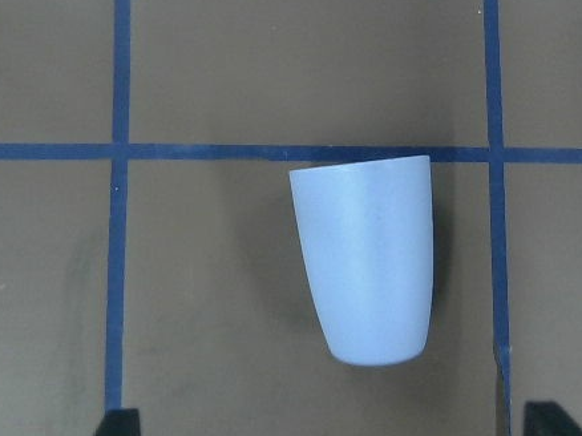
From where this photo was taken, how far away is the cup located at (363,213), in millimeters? 316 millimeters
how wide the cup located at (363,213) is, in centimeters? 6.9 centimeters
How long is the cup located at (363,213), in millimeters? 108 millimeters
